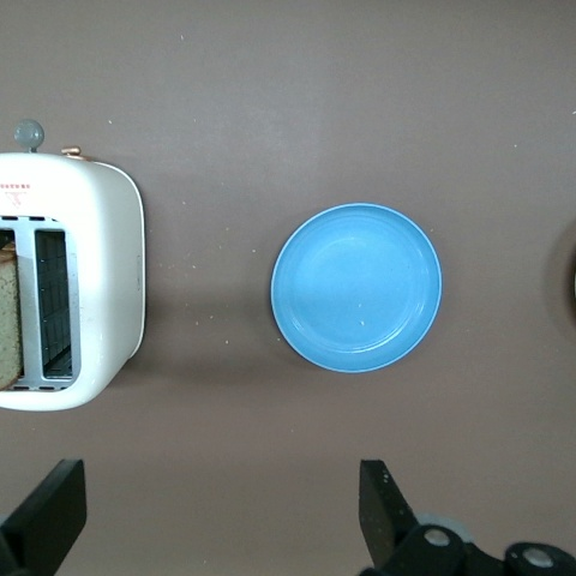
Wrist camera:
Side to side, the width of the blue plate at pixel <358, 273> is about 20 cm.
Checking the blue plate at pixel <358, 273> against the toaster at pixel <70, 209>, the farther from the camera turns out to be the blue plate.
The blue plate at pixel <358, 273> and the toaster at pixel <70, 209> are 33 cm apart.
